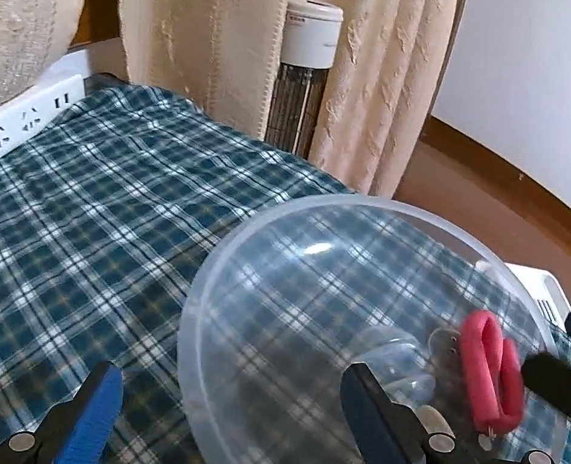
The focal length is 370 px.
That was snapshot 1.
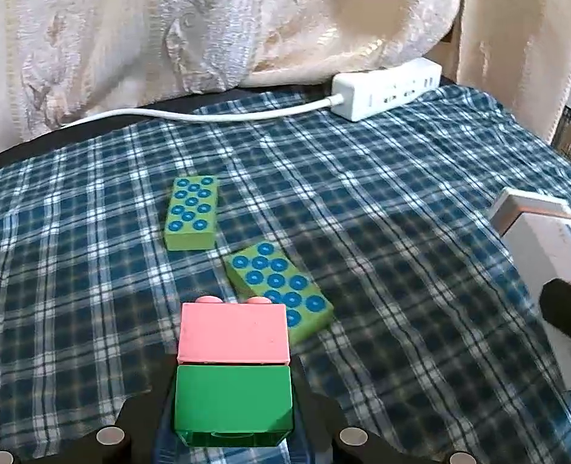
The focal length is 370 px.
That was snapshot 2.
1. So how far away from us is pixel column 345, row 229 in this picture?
0.249 m
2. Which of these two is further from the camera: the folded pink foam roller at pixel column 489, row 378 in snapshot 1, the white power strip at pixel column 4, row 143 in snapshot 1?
The white power strip
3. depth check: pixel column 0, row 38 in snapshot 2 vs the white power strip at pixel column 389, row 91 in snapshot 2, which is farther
The white power strip at pixel column 389, row 91 in snapshot 2
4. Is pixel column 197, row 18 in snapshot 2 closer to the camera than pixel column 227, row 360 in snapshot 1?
No
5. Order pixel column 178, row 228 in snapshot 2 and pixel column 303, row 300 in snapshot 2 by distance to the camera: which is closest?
Pixel column 303, row 300 in snapshot 2
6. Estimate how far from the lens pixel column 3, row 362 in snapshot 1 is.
0.144 m
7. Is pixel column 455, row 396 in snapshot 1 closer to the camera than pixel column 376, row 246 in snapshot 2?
Yes
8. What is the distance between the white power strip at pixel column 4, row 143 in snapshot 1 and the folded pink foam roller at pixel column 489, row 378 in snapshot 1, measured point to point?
0.425 m
